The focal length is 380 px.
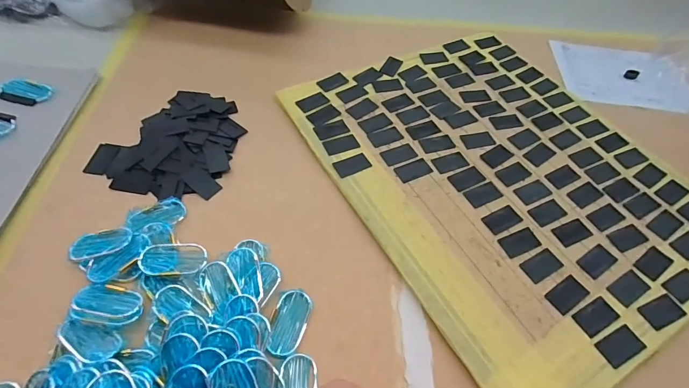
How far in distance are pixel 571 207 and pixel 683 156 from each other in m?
0.259

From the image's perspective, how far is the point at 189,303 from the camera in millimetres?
341

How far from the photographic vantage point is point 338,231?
399mm

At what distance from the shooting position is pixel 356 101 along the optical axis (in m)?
0.515

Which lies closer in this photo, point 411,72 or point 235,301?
point 235,301

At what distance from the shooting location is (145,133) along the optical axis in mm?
454

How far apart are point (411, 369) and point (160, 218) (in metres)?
0.280

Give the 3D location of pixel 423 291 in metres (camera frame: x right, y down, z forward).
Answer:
(0.074, 0.091, 0.355)

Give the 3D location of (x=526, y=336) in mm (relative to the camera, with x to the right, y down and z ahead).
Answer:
(161, 126, 337)

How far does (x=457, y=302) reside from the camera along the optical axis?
13.86 inches

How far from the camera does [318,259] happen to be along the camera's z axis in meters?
0.379

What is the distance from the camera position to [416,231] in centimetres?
39.6

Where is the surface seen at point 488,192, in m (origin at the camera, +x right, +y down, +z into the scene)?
(0.164, -0.002, 0.434)

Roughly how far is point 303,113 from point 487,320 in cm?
31.9

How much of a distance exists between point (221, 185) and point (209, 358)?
19.7 centimetres

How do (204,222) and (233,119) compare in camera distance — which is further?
(233,119)

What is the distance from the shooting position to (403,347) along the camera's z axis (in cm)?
33.2

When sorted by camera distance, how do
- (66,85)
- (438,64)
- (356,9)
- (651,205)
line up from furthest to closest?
(356,9) > (438,64) > (66,85) > (651,205)

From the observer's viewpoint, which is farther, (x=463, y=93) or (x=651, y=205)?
(x=463, y=93)

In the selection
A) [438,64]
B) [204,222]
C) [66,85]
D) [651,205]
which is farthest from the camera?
[438,64]

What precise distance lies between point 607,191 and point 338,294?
0.342 metres

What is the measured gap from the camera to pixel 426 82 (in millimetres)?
550

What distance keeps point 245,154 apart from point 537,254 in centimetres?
33.9
